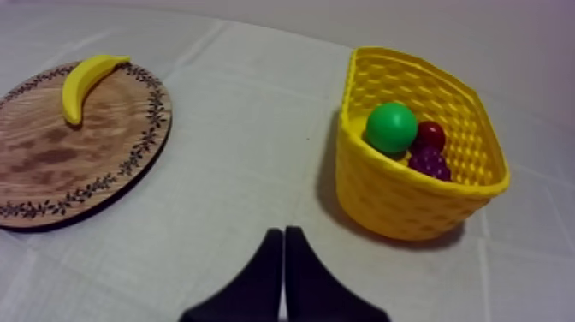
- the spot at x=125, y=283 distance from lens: 9.5 inches
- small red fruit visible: yes
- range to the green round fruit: 14.8 inches
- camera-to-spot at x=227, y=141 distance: 14.9 inches
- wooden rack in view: no
